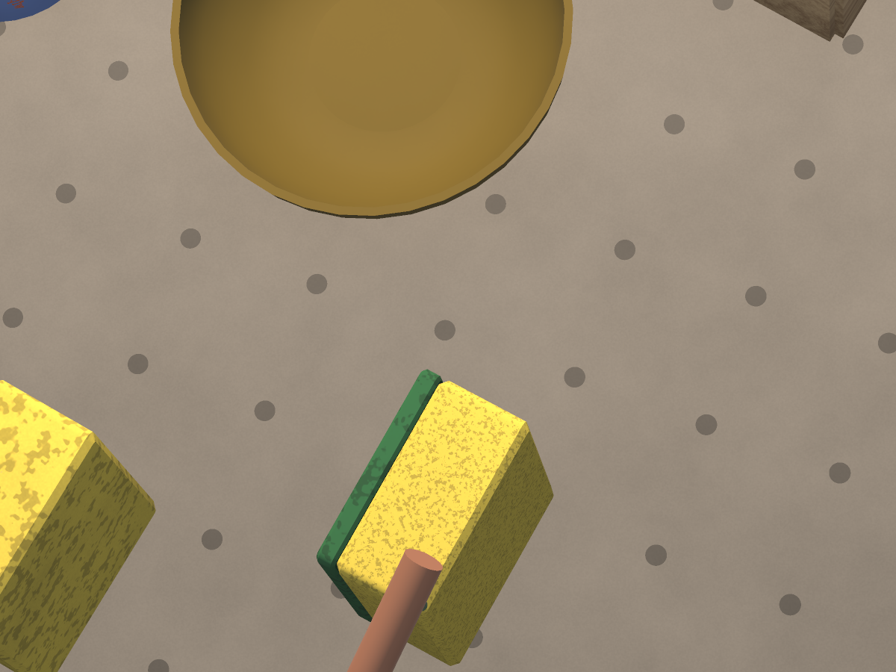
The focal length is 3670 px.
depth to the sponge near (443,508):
101 cm
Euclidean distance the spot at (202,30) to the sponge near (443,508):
34 cm
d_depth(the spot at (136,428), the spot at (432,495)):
28 cm
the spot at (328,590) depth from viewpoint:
128 cm
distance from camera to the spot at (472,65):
131 cm
